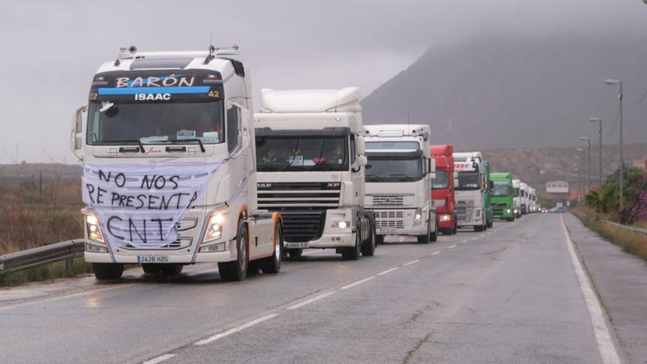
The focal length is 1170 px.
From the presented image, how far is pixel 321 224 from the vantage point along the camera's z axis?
25.6 m

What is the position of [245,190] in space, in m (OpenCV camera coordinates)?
(-1.33, 0.14, 19.91)

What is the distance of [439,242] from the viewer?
4028 cm

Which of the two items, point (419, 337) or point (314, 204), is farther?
point (314, 204)

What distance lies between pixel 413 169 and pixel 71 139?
18.9m

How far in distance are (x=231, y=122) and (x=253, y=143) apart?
5.73 feet

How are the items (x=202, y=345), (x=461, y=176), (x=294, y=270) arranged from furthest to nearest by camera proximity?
1. (x=461, y=176)
2. (x=294, y=270)
3. (x=202, y=345)

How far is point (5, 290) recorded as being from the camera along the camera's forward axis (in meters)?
17.8

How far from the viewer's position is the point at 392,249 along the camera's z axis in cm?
3475

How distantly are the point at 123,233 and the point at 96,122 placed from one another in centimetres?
188

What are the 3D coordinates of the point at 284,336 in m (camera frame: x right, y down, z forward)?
(-0.39, 1.55, 11.76)

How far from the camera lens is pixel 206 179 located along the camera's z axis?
18438 millimetres

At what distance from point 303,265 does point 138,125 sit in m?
7.58

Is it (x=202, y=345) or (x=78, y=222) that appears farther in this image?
(x=78, y=222)

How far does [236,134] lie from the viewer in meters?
19.2

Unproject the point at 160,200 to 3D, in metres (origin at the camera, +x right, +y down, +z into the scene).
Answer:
(-2.57, 0.30, 18.47)

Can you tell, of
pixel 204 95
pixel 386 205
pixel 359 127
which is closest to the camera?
pixel 204 95

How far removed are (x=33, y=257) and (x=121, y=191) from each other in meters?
2.14

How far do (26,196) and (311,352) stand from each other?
14495mm

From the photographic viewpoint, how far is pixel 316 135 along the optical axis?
26.0 m

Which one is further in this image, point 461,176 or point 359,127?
point 461,176

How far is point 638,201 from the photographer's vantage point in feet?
182

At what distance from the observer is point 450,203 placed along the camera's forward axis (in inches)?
1896
